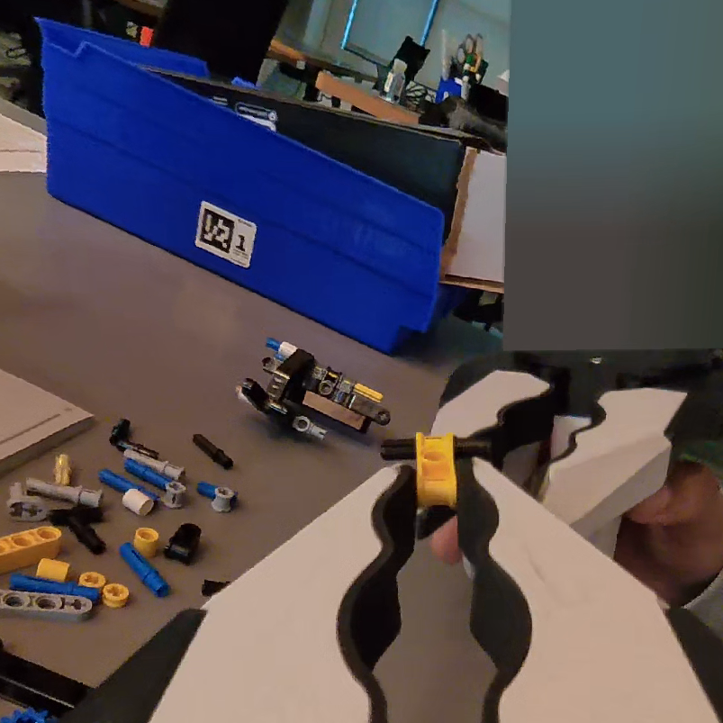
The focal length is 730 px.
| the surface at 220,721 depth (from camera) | 7 centimetres. |
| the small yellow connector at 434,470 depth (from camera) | 14 centimetres. |
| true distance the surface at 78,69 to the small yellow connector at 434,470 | 48 centimetres. |
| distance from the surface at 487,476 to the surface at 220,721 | 6 centimetres. |
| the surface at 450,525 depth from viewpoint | 24 centimetres. |
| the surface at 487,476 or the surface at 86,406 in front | The surface at 487,476. |
